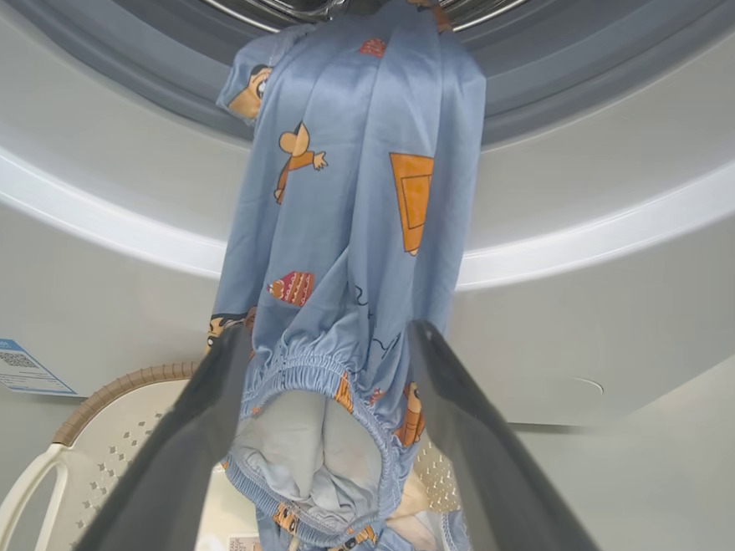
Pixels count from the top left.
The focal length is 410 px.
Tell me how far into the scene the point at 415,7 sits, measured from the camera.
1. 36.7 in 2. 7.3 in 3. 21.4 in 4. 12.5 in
2.

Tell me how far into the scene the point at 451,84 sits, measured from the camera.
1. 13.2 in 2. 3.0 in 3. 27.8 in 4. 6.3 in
4.

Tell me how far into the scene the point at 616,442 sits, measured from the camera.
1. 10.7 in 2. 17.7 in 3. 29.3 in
2.

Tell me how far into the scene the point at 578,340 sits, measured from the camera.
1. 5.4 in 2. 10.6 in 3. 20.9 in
2.

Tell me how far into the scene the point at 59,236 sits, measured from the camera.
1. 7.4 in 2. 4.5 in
1.

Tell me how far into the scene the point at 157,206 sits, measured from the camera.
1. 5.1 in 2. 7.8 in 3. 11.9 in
2.

